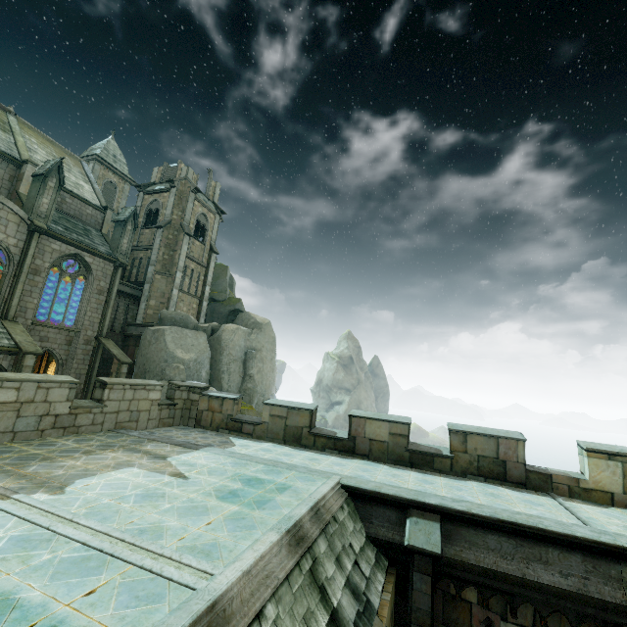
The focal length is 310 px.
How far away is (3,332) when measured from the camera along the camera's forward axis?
17.7m

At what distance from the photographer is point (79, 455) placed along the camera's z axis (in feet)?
26.6

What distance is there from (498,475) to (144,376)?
23648 mm

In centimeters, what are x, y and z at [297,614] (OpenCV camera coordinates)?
(-22, 416, 433)

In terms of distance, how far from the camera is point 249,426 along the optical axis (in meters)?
13.5

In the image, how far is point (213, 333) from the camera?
29734 mm

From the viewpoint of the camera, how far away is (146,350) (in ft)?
81.1

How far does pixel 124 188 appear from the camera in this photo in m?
40.8

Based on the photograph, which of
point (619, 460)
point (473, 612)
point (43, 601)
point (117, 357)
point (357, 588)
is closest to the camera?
point (43, 601)

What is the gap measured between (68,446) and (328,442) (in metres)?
8.34

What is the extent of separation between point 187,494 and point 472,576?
6.47 meters

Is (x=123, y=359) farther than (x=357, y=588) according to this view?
Yes

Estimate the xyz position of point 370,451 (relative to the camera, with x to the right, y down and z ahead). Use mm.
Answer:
(2135, 5128, 11680)

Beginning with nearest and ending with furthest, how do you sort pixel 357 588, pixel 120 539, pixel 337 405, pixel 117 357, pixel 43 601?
pixel 43 601 → pixel 120 539 → pixel 357 588 → pixel 117 357 → pixel 337 405

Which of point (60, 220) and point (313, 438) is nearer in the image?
point (313, 438)

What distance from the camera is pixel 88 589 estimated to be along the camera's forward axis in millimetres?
3441

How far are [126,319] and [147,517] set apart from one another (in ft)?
84.8

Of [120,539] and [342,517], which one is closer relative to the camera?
[120,539]

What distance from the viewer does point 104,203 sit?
2847 cm

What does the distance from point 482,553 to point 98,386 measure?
496 inches

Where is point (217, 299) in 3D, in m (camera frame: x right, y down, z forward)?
(-10.94, -1.61, 35.53)

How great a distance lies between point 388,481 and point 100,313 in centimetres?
2491

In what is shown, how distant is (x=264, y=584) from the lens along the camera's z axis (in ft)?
13.6
